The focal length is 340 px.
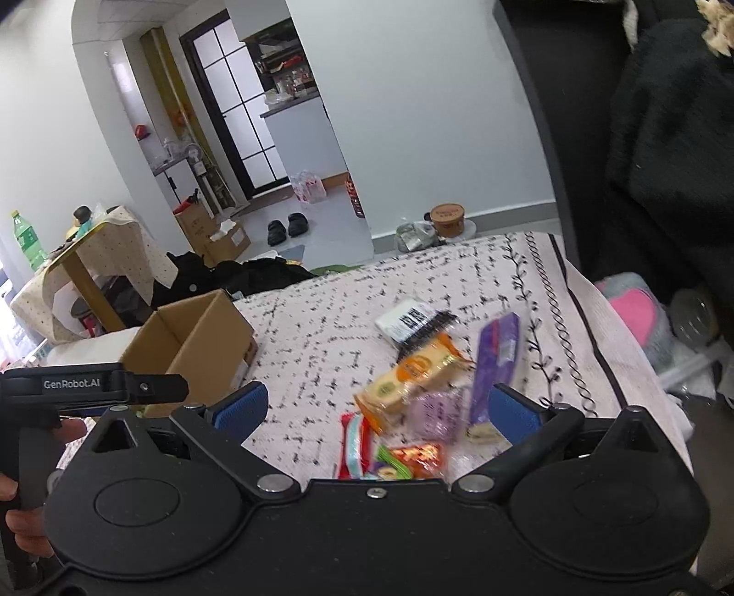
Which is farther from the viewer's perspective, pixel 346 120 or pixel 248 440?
pixel 346 120

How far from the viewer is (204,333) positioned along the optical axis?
0.352 metres

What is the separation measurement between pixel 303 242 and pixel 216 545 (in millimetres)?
1907

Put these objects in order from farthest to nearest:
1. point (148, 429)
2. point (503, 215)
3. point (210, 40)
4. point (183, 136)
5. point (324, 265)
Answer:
point (183, 136)
point (210, 40)
point (324, 265)
point (503, 215)
point (148, 429)

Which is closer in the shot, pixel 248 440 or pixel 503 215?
pixel 248 440

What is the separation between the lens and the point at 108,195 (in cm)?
136.7

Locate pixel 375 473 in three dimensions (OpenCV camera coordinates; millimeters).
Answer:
(-1, 120, 221)

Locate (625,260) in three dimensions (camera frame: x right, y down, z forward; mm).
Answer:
(239, -41, 265)

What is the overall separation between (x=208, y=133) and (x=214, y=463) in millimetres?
3489

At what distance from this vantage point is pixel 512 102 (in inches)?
41.68

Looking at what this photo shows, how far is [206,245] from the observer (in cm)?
191.8

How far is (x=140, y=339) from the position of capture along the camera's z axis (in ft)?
1.326

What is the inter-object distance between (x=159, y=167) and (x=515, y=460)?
3.058 m

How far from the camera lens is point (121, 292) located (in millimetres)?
1438

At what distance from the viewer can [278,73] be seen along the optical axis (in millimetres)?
2318

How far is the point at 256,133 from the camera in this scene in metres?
2.749

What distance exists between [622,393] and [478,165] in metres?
1.226

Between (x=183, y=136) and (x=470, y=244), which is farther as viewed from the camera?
(x=183, y=136)

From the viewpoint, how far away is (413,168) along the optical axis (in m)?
1.290

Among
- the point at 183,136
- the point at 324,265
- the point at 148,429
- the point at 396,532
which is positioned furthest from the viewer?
the point at 183,136

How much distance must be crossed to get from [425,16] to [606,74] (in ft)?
3.314

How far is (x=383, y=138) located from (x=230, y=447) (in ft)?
4.400

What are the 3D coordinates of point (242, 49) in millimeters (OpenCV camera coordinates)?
(-1186, -2243, 2239)
